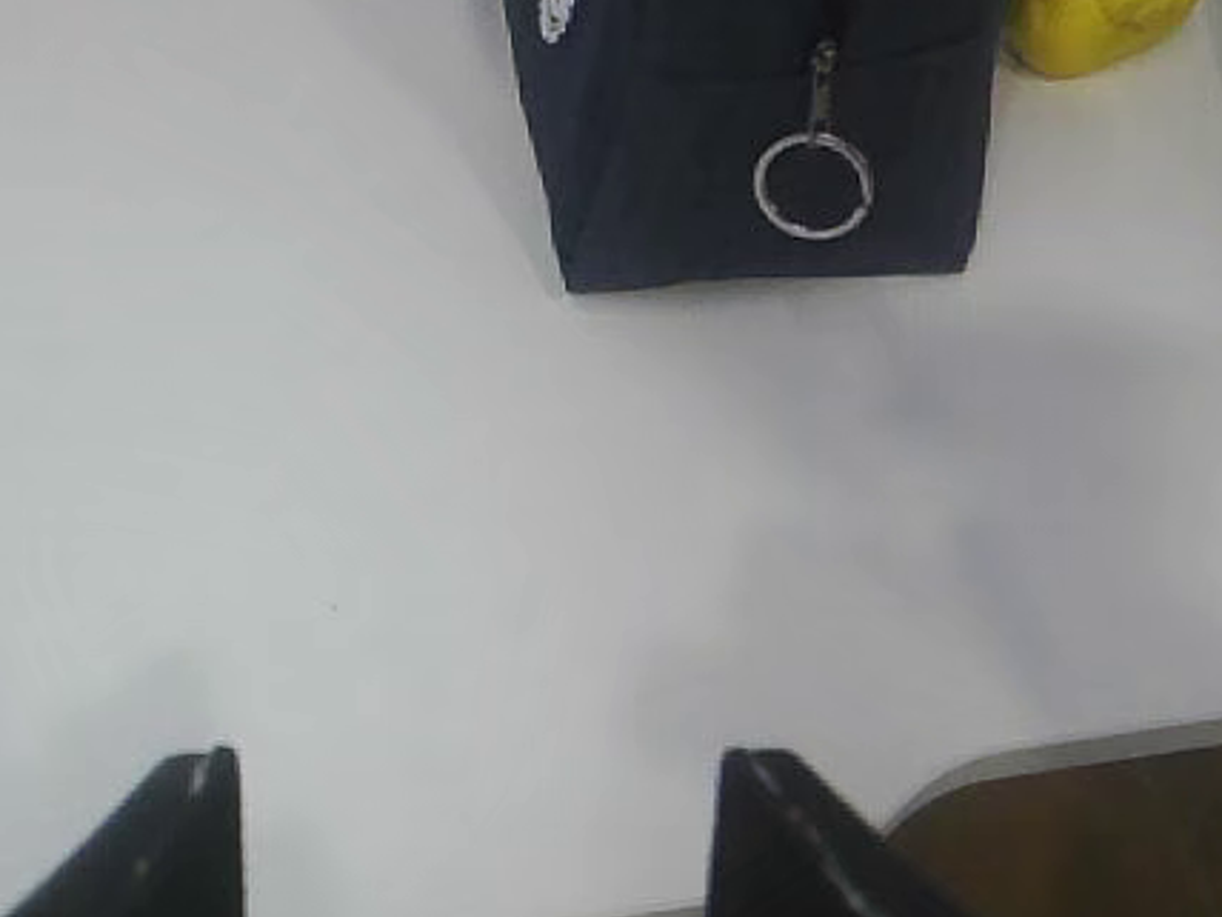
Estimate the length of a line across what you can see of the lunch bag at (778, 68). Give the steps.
Real span ≈ 13.0 cm
Edges: (515, 68), (995, 68)
Span in the image = 995 - 515 = 480 px
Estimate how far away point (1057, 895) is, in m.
0.32
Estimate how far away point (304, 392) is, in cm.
38.8
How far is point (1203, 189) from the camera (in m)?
0.43
